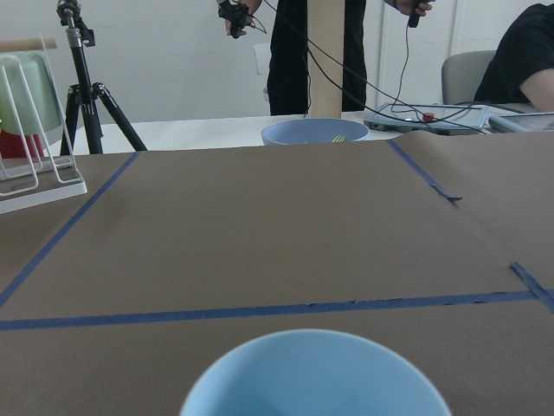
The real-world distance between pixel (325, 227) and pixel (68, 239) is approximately 0.269 m.
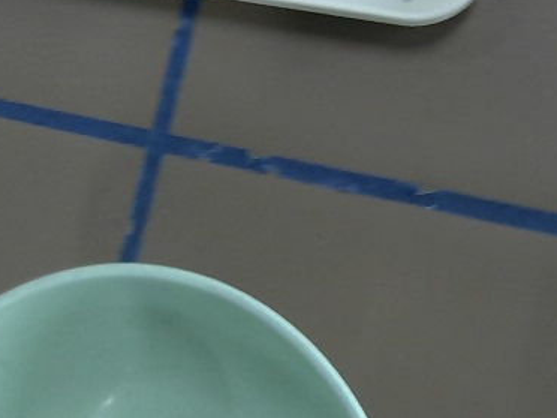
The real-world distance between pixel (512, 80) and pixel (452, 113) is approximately 0.030 m.
